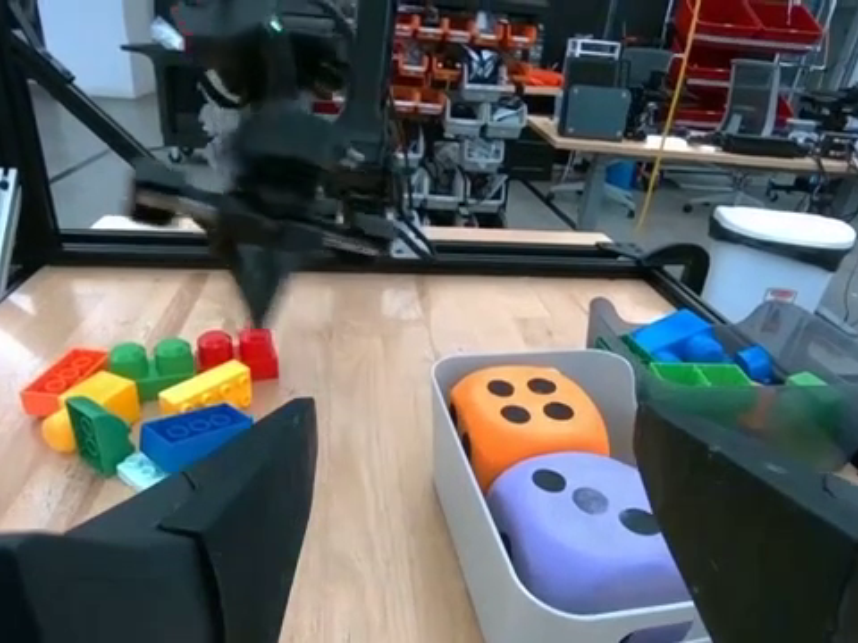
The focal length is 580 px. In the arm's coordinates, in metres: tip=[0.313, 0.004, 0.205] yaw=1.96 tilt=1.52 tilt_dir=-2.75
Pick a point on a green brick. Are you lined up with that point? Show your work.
Green brick: at (106, 447)
Going straight down, the gripper lands: below the image
Offset right in the image ≈ -0.205 m
Offset up in the image ≈ 0.206 m
Image right, in the arm's axes = (cos(yaw), sin(yaw)) = (cos(1.96), sin(1.96)) = (-0.379, 0.925)
Image up, in the arm's axes = (-sin(yaw), cos(yaw)) = (-0.925, -0.379)
Move = offset right × image right + offset up × image up = -0.205 × (-0.379, 0.925) + 0.206 × (-0.925, -0.379) = (-0.113, -0.268) m
Goal = tip + move = (0.313, 0.004) + (-0.113, -0.268) = (0.200, -0.264) m
Distance to move = √((-0.113)² + (-0.268)²) = 0.291 m
Lined up (within 0.02 m)? 0.291 ≥ 0.02, so no
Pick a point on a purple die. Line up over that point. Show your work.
Purple die: at (571, 509)
Going straight down, the gripper lands: below the image
Offset right in the image ≈ 0.061 m
Offset up in the image ≈ 0.111 m
Image right, in the arm's axes = (cos(yaw), sin(yaw)) = (cos(1.96), sin(1.96)) = (-0.379, 0.925)
Image up, in the arm's axes = (-sin(yaw), cos(yaw)) = (-0.925, -0.379)
Move = offset right × image right + offset up × image up = 0.061 × (-0.379, 0.925) + 0.111 × (-0.925, -0.379) = (-0.126, 0.014) m
Goal = tip + move = (0.313, 0.004) + (-0.126, 0.014) = (0.187, 0.018) m
Distance to move = √((-0.126)² + 0.014²) = 0.127 m
Lined up already (within 0.02 m)? 0.127 ≥ 0.02, so no
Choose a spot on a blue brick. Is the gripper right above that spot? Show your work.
Blue brick: at (181, 438)
Going straight down, the gripper lands: below the image
Offset right in the image ≈ -0.157 m
Offset up in the image ≈ 0.209 m
Image right, in the arm's axes = (cos(yaw), sin(yaw)) = (cos(1.96), sin(1.96)) = (-0.379, 0.925)
Image up, in the arm's axes = (-sin(yaw), cos(yaw)) = (-0.925, -0.379)
Move = offset right × image right + offset up × image up = -0.157 × (-0.379, 0.925) + 0.209 × (-0.925, -0.379) = (-0.134, -0.224) m
Goal = tip + move = (0.313, 0.004) + (-0.134, -0.224) = (0.179, -0.220) m
Distance to move = √((-0.134)² + (-0.224)²) = 0.261 m
Lined up (within 0.02 m)? 0.261 ≥ 0.02, so no
